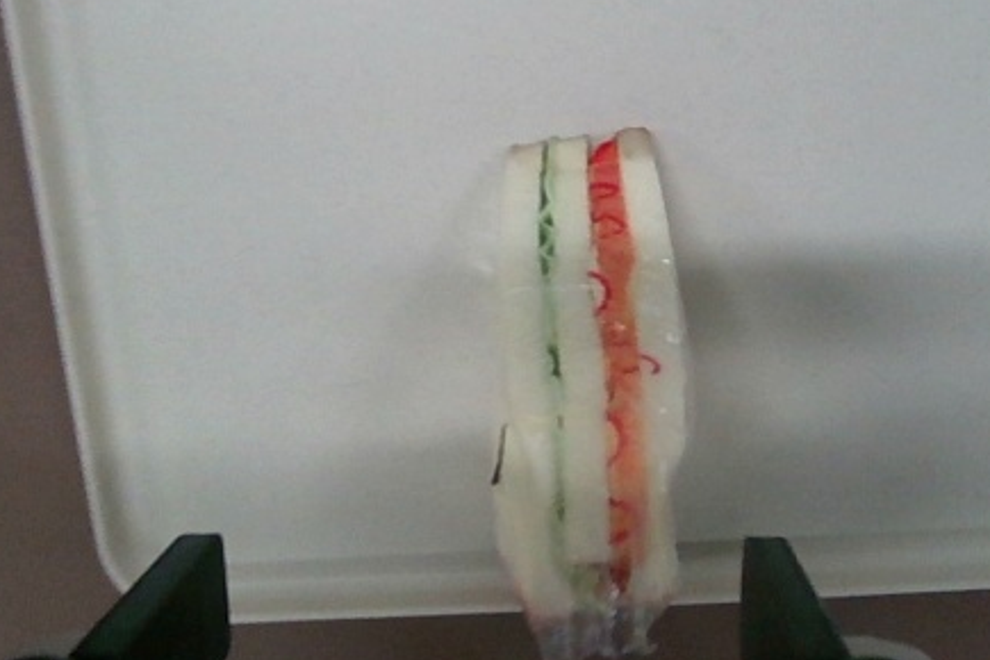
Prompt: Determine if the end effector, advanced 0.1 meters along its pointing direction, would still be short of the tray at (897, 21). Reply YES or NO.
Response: YES

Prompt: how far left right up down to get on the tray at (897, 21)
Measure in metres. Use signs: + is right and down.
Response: (0.123, -0.110)

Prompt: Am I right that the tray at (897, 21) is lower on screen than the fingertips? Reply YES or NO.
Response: NO

